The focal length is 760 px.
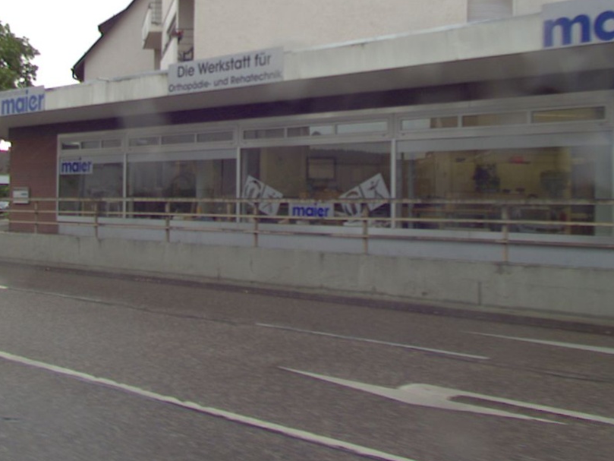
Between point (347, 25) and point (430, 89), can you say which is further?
point (347, 25)

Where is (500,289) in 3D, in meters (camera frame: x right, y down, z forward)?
(2.73, 0.80, 11.24)

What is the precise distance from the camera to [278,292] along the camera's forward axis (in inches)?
522

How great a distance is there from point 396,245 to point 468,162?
607cm

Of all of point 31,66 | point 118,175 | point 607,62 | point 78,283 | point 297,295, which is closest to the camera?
point 607,62

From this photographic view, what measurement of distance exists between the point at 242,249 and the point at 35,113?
6644 mm

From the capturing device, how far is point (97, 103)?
55.4ft

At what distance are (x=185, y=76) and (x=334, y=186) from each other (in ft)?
17.5

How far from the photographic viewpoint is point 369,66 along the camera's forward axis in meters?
12.6

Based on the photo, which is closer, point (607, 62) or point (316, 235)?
point (607, 62)

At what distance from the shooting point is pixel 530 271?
10966 millimetres

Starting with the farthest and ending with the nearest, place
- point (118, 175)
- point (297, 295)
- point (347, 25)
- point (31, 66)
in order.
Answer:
1. point (31, 66)
2. point (118, 175)
3. point (347, 25)
4. point (297, 295)

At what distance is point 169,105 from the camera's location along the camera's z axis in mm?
16664

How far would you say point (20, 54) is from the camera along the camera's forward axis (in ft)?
104

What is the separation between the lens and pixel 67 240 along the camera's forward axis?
1731cm

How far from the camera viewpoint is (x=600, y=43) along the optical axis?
425 inches

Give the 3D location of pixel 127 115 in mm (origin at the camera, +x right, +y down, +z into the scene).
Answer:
(-4432, -2739, 18147)

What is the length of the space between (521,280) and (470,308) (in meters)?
0.82

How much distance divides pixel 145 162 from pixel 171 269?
406 cm

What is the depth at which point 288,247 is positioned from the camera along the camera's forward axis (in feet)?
51.4

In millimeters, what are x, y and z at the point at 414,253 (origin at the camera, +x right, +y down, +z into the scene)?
(1889, 385, 13996)

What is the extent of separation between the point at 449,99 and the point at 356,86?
1.70m

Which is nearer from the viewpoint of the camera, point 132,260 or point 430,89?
point 430,89
